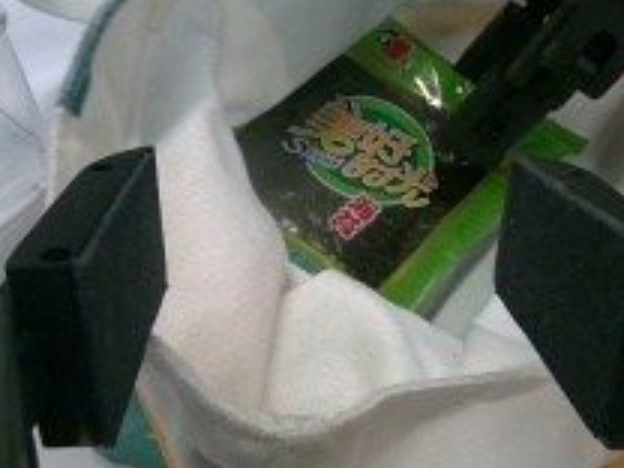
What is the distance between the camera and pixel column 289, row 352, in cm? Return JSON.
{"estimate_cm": 17.4}
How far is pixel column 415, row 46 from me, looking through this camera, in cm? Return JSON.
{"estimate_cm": 27.4}
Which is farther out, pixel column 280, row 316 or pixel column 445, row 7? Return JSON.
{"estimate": "pixel column 445, row 7"}
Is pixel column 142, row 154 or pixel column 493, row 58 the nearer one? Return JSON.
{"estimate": "pixel column 142, row 154"}
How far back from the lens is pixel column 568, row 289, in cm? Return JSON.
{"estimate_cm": 9.4}
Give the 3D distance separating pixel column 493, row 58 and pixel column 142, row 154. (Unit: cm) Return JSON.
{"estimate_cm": 19.4}
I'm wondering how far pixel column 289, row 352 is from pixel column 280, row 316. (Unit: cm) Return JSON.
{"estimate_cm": 1.0}
